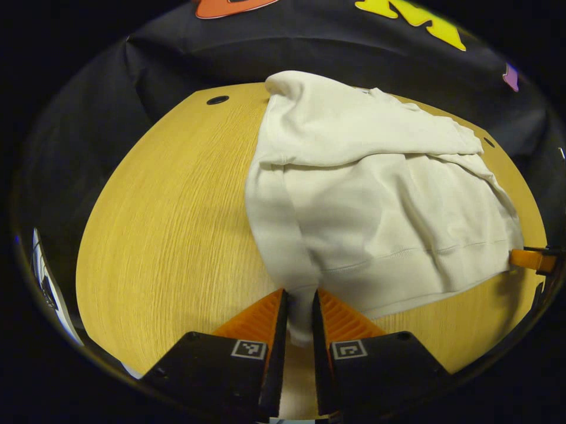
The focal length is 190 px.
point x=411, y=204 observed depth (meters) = 0.151
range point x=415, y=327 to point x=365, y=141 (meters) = 0.235
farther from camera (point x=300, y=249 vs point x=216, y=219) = point x=216, y=219
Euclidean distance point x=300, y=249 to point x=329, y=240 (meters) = 0.025
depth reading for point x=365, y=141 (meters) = 0.200
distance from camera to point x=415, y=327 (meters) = 0.101
